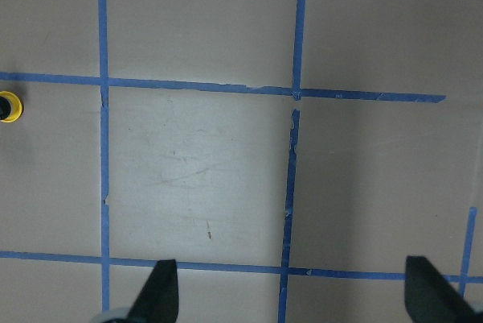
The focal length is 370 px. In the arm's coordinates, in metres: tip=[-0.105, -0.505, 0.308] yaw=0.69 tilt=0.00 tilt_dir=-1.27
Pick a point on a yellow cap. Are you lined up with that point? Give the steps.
Yellow cap: at (17, 105)
Spot straight below the gripper: (271, 148)
Gap right in the image ≈ -0.316 m
Gap up in the image ≈ 0.061 m
Image right, in the arm's axes = (cos(yaw), sin(yaw)) = (cos(0.69), sin(0.69)) = (0.771, 0.637)
Image up, in the arm's axes = (-sin(yaw), cos(yaw)) = (-0.637, 0.771)
Move = gap right * image right + gap up * image up = -0.316 * (0.771, 0.637) + 0.061 * (-0.637, 0.771) = (-0.282, -0.154) m
New position = tip + move = (-0.105, -0.505) + (-0.282, -0.154) = (-0.387, -0.659) m
Length of the move = sqrt((-0.282)^2 + (-0.154)^2) = 0.321 m
Lined up (within 0.02 m)? 0.321 >= 0.02, so no
